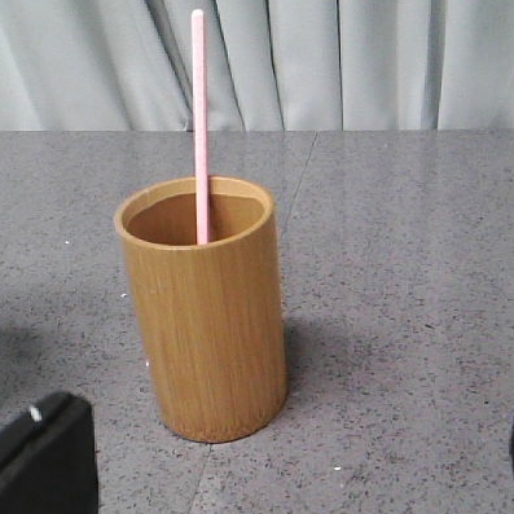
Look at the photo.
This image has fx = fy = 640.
With respect to the gripper tips, the lateral displacement of the bamboo cylinder is 0.043m left.
The left-right offset of the pale pink chopstick with respect to the end effector is 0.052m left.
In the wrist camera frame, the gripper points at the pale pink chopstick by going up.
Ignoring sideways offset, the bamboo cylinder is ahead of the fingertips along the tool axis by 0.182m.
